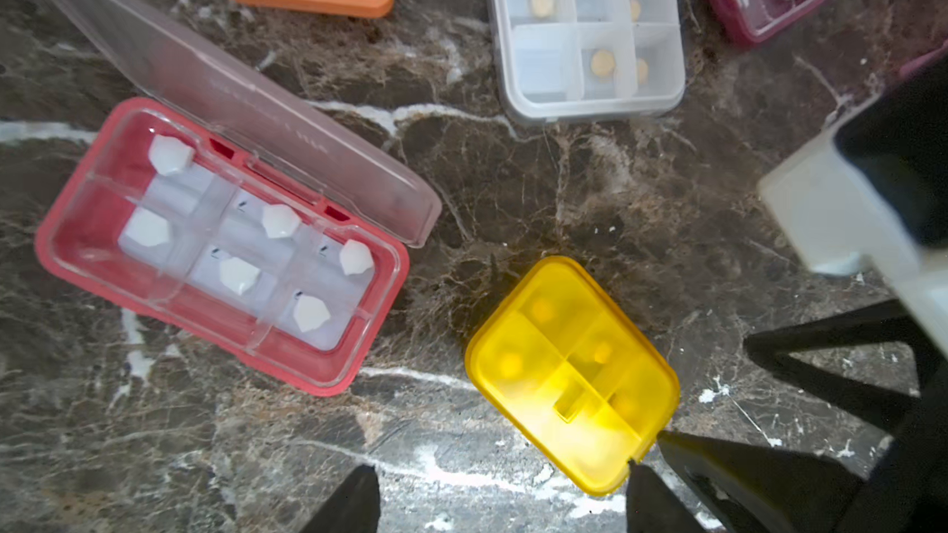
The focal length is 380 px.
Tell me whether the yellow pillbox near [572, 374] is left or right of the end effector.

Right, that's it.

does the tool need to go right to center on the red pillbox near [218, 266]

no

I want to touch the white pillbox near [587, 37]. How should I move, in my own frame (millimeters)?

41mm to the right, 103mm up and 142mm forward to get there.

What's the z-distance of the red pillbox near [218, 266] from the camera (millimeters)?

Roughly 151mm.

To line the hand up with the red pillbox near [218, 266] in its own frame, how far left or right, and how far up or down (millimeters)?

The in-plane displacement from the gripper axis to the red pillbox near [218, 266] amounts to 113mm to the left and 24mm up.

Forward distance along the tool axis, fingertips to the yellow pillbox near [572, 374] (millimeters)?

72mm along the approach axis.

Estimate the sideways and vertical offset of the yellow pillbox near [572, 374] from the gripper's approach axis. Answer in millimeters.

The alignment correction needed for the yellow pillbox near [572, 374] in the gripper's own frame is 33mm to the right and 27mm down.

